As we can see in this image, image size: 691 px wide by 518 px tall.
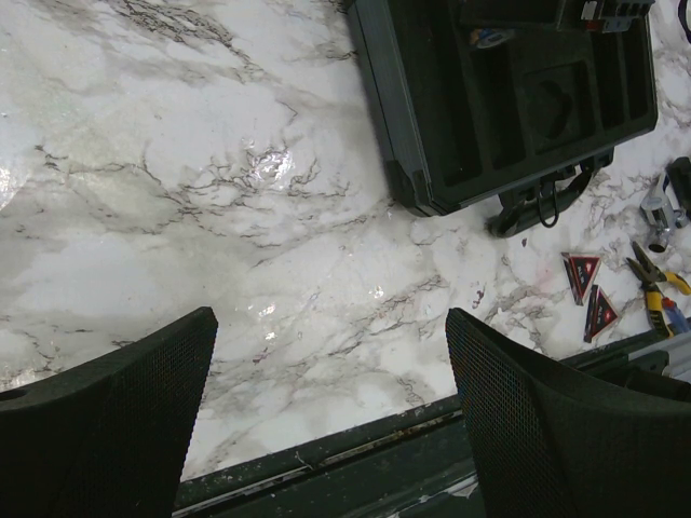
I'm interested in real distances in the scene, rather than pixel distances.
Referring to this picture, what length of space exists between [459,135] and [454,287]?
138mm

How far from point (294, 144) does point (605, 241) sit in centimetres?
41.1

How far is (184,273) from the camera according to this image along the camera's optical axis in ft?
0.91

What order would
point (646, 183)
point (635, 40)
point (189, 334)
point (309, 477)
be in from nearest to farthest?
point (189, 334)
point (309, 477)
point (635, 40)
point (646, 183)

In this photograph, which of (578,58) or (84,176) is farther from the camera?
(578,58)

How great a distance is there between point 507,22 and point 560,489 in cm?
28.6

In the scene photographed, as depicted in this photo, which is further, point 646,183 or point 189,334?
point 646,183

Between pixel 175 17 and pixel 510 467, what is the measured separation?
299mm

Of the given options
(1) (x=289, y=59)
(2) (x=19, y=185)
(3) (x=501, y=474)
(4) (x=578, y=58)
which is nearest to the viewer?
(3) (x=501, y=474)

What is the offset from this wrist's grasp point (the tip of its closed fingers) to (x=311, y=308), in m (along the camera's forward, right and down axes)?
(0.175, -0.022, 0.015)

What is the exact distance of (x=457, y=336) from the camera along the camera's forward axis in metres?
0.14

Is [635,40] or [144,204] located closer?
[144,204]

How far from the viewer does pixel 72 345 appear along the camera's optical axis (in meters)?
0.25

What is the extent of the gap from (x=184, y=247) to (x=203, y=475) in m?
0.16

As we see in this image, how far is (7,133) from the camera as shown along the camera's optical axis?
8.91 inches

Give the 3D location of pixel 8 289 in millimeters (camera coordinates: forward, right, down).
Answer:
(231, -189, 14)

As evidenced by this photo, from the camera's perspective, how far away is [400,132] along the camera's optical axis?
0.31 metres

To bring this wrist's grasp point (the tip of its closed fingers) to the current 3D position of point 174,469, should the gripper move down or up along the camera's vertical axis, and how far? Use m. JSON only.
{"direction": "down", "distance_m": 0.037}

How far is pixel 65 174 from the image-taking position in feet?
0.79

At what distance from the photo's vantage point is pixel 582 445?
64mm

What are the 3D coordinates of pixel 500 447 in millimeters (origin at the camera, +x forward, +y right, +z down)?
(99, 36, 43)

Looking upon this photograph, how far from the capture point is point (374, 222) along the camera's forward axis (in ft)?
1.13

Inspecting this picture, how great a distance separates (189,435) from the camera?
0.416 feet

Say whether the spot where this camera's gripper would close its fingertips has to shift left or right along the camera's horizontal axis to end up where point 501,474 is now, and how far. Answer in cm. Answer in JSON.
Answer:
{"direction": "right", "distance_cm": 4.3}

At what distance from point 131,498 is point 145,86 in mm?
243

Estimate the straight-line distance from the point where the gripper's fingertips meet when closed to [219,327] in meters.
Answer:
0.17

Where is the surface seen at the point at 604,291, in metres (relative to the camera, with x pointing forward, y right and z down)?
(0.505, 0.307, 0.033)
